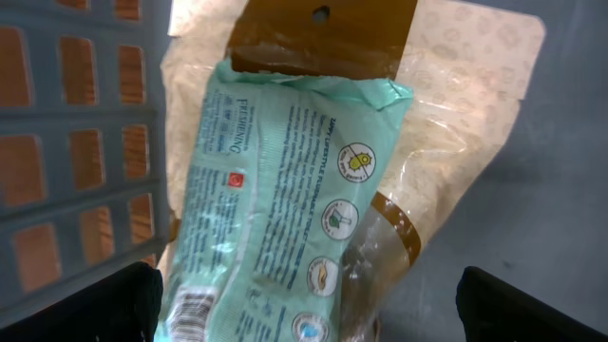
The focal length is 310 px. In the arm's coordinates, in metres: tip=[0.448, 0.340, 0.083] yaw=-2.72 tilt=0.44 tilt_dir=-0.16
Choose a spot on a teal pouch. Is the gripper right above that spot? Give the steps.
Teal pouch: pixel (298, 132)
Where the gripper would land: (310, 268)
Offset right in the picture ≈ -0.009 m
Offset up in the picture ≈ 0.043 m
Picture right, in the arm's axes = (cos(yaw), sin(yaw)) = (cos(-2.72), sin(-2.72)) = (-0.912, -0.409)
Picture up, in the arm's axes = (-sin(yaw), cos(yaw)) = (0.409, -0.912)
Move = offset right × picture right + offset up × picture up = -0.009 × (-0.912, -0.409) + 0.043 × (0.409, -0.912) = (0.026, -0.036) m
New position = tip + move = (0.448, 0.340) + (0.026, -0.036) = (0.474, 0.304) m
Length of the move = √(0.026² + (-0.036)²) = 0.044 m
Lined up (within 0.02 m)? 0.044 ≥ 0.02, so no
